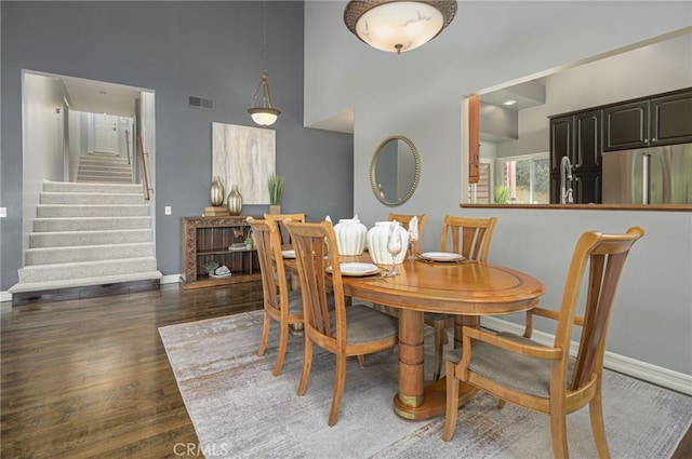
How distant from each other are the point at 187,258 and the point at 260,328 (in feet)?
6.89

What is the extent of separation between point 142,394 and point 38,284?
312cm

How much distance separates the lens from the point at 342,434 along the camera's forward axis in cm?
167

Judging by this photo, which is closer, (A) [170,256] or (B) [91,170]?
(A) [170,256]

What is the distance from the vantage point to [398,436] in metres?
1.65

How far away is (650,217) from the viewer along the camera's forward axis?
7.39 feet

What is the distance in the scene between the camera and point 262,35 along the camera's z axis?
18.7ft

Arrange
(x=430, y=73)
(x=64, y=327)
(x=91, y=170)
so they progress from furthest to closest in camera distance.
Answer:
(x=91, y=170), (x=430, y=73), (x=64, y=327)

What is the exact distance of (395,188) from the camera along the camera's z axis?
169 inches

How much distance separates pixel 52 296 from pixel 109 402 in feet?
9.72

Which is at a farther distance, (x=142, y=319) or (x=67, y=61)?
(x=67, y=61)

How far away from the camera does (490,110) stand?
6.02 metres

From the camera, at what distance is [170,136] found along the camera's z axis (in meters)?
4.99

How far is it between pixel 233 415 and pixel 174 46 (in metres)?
5.18

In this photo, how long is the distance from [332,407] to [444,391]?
2.09ft

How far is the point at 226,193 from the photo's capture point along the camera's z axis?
5457 millimetres

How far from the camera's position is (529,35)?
2.86 m

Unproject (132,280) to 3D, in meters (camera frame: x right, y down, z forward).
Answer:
(-2.71, 0.64, 4.41)

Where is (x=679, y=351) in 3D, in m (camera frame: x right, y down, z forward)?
(2.08, 0.76, 2.17)

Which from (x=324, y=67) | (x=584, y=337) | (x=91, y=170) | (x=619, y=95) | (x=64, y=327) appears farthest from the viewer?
(x=91, y=170)

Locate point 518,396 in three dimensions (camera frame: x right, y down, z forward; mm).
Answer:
(664, 645, 1340)

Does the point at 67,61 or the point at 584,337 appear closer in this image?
the point at 584,337

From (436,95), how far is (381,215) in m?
1.58
